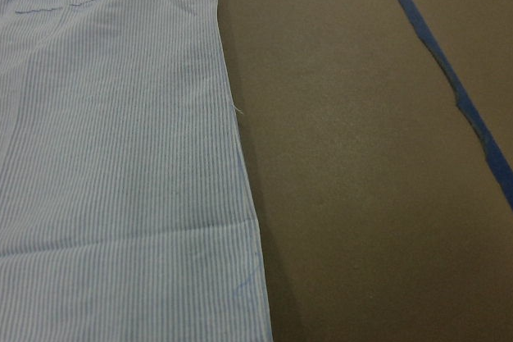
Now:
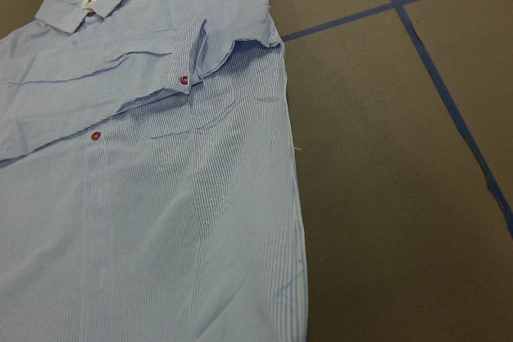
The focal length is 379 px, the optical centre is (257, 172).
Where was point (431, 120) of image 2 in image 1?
[384, 24]
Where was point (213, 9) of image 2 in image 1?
out of view
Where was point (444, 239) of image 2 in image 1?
[386, 169]
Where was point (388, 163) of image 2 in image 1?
[317, 70]
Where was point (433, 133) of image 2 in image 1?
[385, 38]
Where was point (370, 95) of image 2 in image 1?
out of view
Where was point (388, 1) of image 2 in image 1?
out of view
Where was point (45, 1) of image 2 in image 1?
out of view
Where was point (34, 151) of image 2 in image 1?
out of view
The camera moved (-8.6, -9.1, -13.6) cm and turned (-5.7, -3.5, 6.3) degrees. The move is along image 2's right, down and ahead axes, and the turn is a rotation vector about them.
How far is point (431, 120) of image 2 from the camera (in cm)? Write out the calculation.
Match in image 1: (384, 24)
Lens distortion: small
With the camera's turn undone = (384, 24) rotated by (5.7, 3.5, -6.3) degrees = (397, -41)
Parallax in y = -41 - 120 = -161 px
Pixels from centre = -41 - 172 = -213 px
Depth = (focal length * move down - pixels from centre * move ahead) / parallax = (379 * (-9.1) - (-213) * (-13.6)) / (-161) = (-3448.9 - 2896.8) / (-161) = -6345.7 / (-161) = 39.4 cm
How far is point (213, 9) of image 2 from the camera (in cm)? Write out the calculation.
Match in image 1: out of view, so can't triangulate
Depth by eye ~ 53.7 cm
